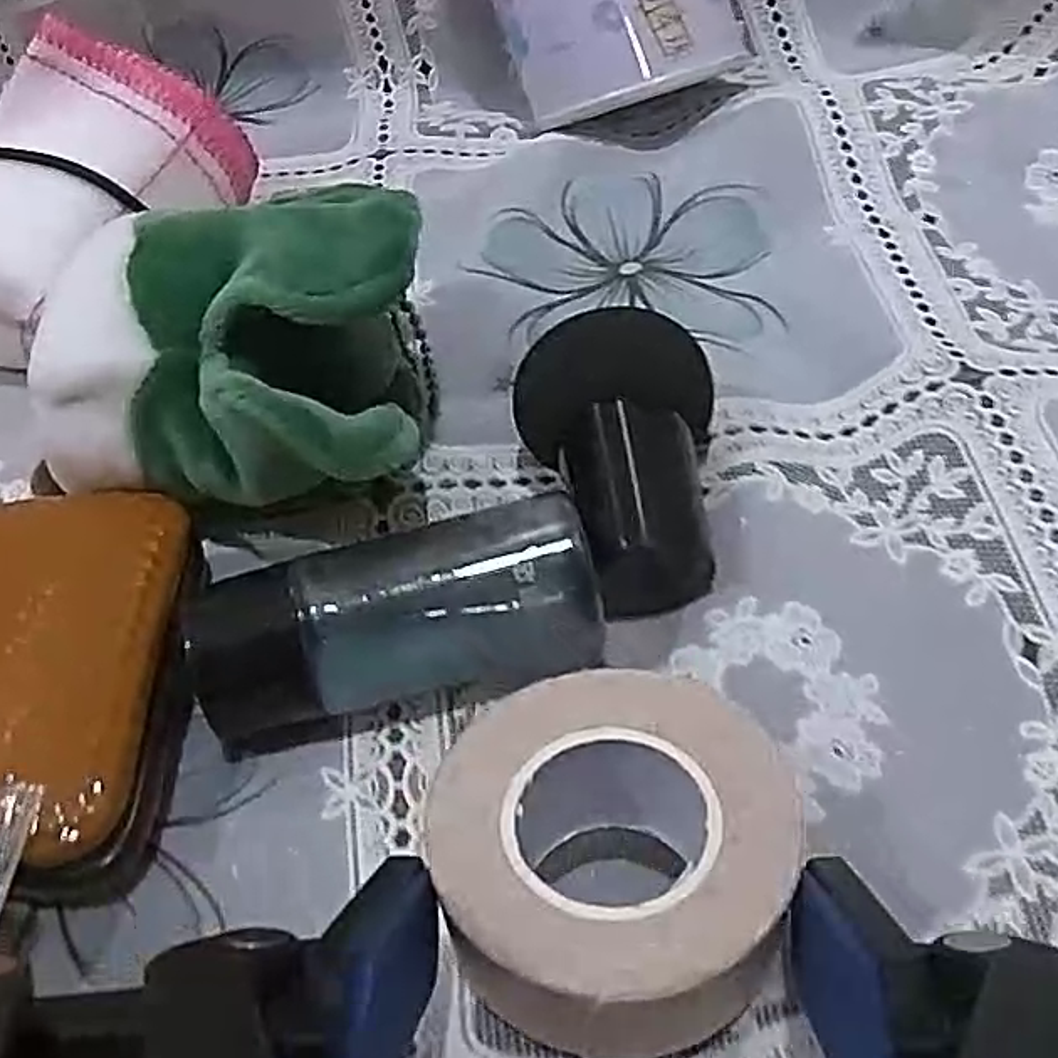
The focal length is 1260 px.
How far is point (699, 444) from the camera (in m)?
0.232
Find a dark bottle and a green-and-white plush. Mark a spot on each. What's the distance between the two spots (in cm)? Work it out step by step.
Dark bottle: at (408, 625), depth ≈ 20.3 cm
Green-and-white plush: at (240, 348), depth ≈ 21.4 cm
Difference across the image ≈ 5.9 cm
Depth difference = 21.4 − 20.3 = 1.1 cm
Total distance = √(difference across the image² + depth difference²) = √(5.9² + 1.1²) = 6.0 cm
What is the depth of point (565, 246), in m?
0.297
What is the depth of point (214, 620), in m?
0.198
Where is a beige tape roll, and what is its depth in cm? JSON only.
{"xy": [610, 869], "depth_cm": 14.9}
